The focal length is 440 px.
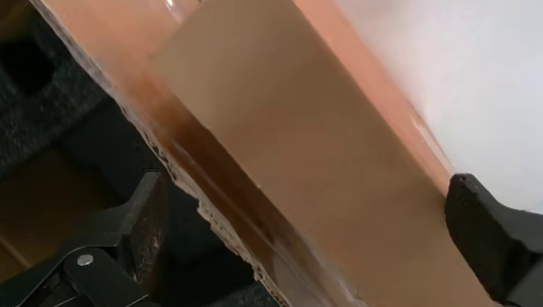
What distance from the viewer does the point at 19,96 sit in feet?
0.862

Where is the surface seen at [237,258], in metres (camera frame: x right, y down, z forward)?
(-0.037, 0.113, 0.472)

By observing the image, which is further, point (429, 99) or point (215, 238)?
point (215, 238)

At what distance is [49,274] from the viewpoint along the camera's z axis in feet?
0.345

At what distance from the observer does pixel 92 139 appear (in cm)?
36.8

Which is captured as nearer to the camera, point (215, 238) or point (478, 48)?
point (478, 48)

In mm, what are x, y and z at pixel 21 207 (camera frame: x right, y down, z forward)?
(-185, 40, 321)

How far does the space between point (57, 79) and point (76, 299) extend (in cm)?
19.5

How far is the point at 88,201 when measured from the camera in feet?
1.221

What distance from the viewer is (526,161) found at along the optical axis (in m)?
0.307

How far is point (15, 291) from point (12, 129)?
20.3cm

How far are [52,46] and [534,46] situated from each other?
0.297 metres

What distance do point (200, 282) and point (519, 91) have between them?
13.91 inches

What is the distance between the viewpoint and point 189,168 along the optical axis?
17.4 centimetres

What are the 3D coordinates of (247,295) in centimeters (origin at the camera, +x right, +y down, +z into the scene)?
(-2.3, 13.4, 41.2)

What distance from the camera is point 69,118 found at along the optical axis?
26.8cm

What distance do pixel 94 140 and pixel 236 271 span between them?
0.191 meters

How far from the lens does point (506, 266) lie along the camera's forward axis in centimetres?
11.9

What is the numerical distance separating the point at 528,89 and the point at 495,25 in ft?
0.160

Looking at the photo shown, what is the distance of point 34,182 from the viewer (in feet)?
1.109
